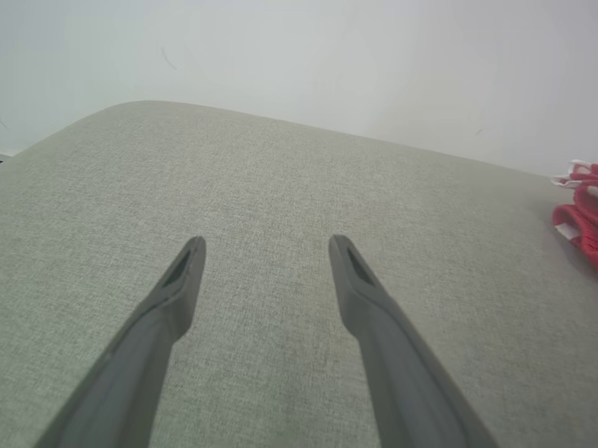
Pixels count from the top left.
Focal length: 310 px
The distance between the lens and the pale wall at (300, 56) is 53.1 centimetres.
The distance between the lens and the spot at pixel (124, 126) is 33.5 centimetres.
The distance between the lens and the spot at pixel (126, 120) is 35.2 centimetres.
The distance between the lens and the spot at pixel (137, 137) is 31.1 centimetres.
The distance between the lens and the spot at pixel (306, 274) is 19.4 centimetres.
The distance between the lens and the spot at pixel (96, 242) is 18.8 centimetres.
